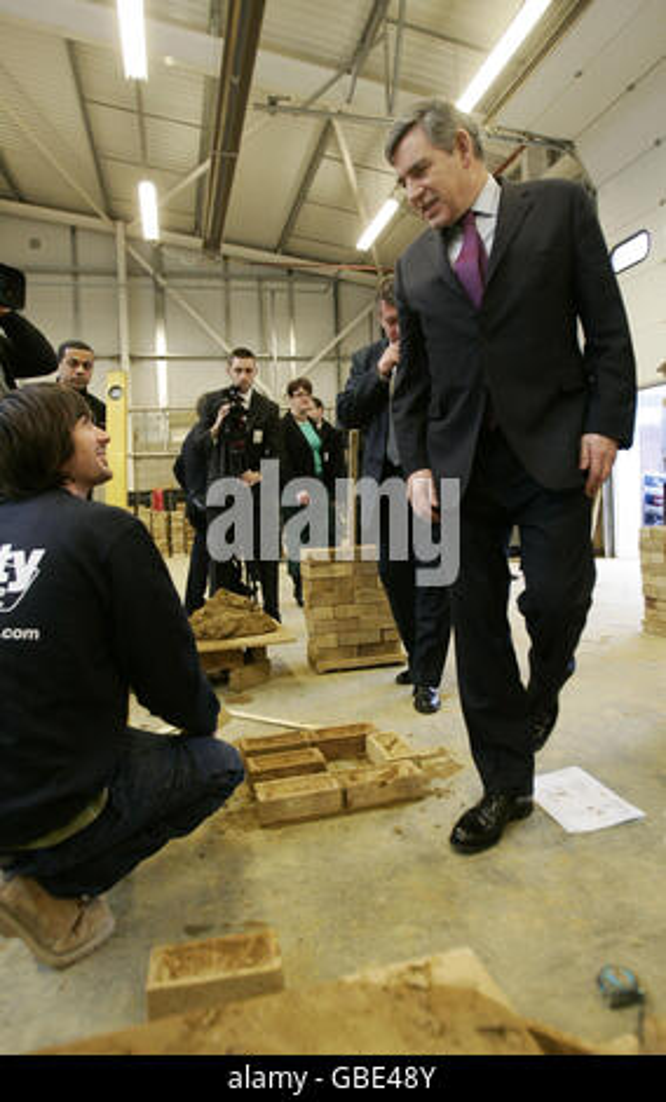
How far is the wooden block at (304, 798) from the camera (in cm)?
205.9
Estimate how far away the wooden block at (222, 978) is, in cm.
116.4
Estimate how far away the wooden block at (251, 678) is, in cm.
366.8
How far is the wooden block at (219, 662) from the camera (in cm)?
366.6
